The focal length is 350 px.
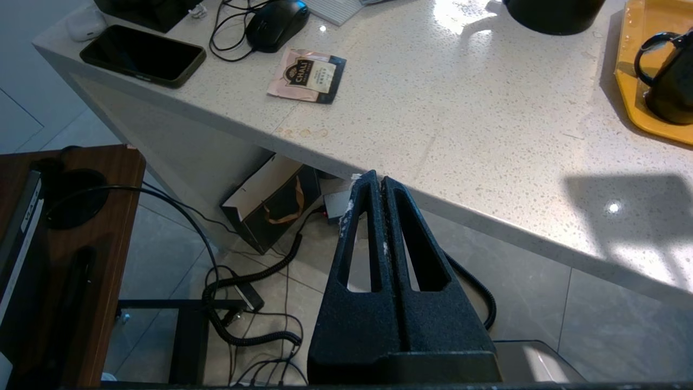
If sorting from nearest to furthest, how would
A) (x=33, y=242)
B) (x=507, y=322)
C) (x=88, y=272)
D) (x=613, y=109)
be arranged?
1. (x=33, y=242)
2. (x=88, y=272)
3. (x=613, y=109)
4. (x=507, y=322)

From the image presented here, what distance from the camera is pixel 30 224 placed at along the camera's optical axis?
1.154 ft

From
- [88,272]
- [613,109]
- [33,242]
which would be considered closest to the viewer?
[33,242]

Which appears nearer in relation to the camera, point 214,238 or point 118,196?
point 118,196

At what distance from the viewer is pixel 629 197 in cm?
39.1

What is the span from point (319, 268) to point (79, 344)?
2.878 ft

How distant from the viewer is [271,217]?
1.142 m

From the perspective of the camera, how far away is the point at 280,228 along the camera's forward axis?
48.15 inches

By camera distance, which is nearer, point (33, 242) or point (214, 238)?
point (33, 242)

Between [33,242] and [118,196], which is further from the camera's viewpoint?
[118,196]

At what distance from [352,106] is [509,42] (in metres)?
0.267

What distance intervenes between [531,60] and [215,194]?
33.16 inches

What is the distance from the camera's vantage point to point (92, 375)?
356 mm

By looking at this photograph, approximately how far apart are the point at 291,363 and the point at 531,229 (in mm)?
920

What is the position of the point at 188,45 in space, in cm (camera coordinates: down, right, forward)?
(-22.0, -22.8, 49.7)

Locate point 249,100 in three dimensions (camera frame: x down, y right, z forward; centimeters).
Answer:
(-13.1, -13.1, 46.2)

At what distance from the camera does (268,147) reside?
1.496 feet

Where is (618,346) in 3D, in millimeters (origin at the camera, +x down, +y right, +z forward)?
(444, 816, 1054)

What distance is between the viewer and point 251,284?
3.922ft

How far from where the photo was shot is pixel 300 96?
1.518ft

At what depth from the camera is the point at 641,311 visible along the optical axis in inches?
43.65

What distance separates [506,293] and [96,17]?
122.6cm

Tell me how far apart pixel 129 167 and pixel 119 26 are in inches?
8.87
